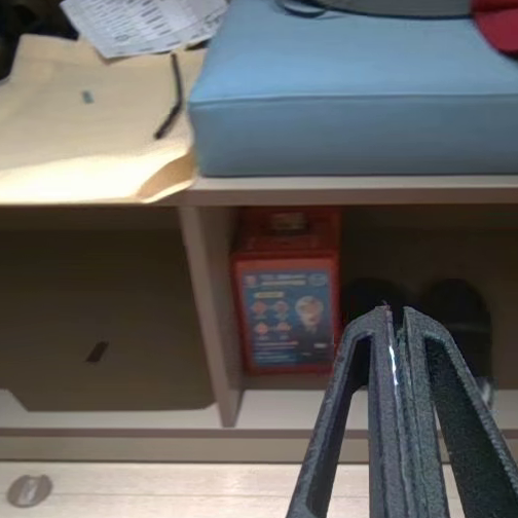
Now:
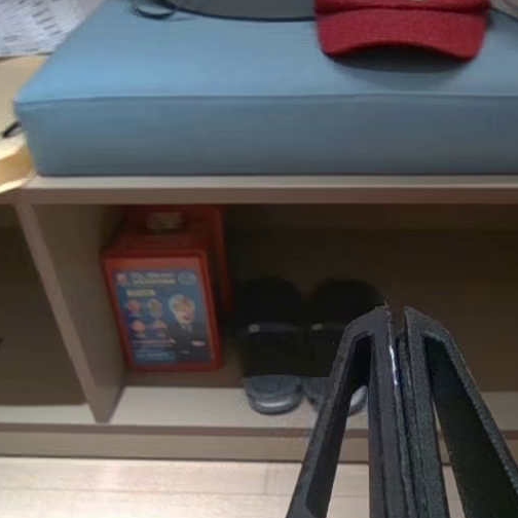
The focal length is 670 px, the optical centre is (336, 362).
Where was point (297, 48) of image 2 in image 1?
[465, 47]
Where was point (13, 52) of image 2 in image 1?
[128, 52]
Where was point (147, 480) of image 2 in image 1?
[273, 484]
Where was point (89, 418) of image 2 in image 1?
[215, 423]
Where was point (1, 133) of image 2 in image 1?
[154, 134]
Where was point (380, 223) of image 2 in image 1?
[472, 222]
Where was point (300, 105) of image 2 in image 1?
[482, 104]
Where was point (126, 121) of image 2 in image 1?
[302, 121]
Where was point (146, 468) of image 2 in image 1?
[270, 472]
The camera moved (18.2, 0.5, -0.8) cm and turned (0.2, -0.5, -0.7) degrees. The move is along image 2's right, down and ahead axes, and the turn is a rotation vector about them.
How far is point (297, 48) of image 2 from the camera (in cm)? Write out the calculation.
In image 1: (465, 47)
Lens distortion: small
Corrected for the turn = (465, 47) rotated by (-0.2, 0.5, 0.7) degrees = (475, 51)
Disparity in x = 475 - 297 = 178 px
Pixels from centre = 475 - 336 = 139 px
Depth = (focal length * move right - pixels from centre * move ahead) / disparity = (670 * 18.2 - 139 * (-0.8)) / 178 = (12194 - (-111.2)) / 178 = 12305.2 / 178 = 69.1 cm
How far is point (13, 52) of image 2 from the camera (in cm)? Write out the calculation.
In image 1: (128, 52)
Lens distortion: small
Corrected for the turn = (128, 52) rotated by (-0.2, 0.5, 0.7) degrees = (138, 53)
Disparity in x = 138 - 13 = 125 px
Pixels from centre = 138 - 336 = -198 px
Depth = (focal length * move right - pixels from centre * move ahead) / disparity = (670 * 18.2 - (-198) * (-0.8)) / 125 = (12194 - 158.4) / 125 = 12035.6 / 125 = 96.3 cm
